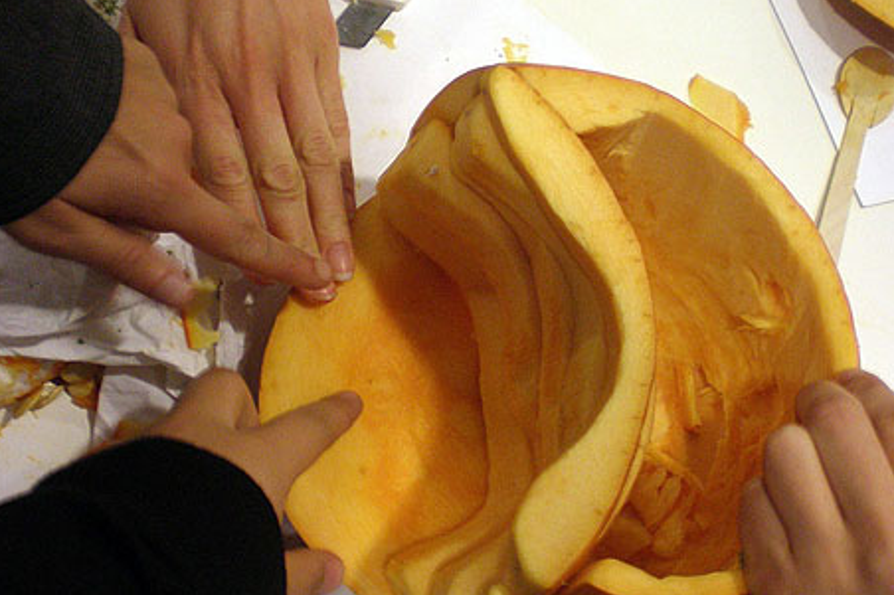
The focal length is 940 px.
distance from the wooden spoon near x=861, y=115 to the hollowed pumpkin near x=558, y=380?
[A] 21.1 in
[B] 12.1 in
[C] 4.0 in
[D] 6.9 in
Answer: [B]
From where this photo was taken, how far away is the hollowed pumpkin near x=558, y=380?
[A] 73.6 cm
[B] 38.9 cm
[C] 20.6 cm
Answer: [B]
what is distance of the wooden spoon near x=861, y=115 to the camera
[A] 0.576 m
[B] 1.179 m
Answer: [A]
